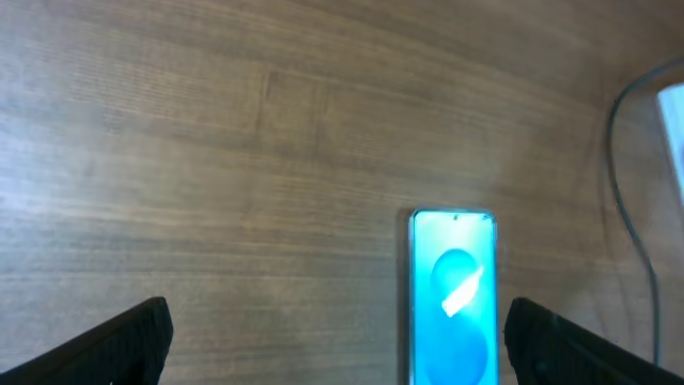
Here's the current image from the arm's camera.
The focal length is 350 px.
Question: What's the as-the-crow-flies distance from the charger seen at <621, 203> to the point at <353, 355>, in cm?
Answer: 29.6

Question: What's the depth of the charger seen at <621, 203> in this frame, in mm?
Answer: 324

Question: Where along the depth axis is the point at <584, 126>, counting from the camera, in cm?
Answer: 31.3

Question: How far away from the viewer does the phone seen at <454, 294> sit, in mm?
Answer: 228

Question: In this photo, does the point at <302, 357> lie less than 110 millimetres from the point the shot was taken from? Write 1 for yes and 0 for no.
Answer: 0

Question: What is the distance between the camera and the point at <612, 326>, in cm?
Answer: 30.1

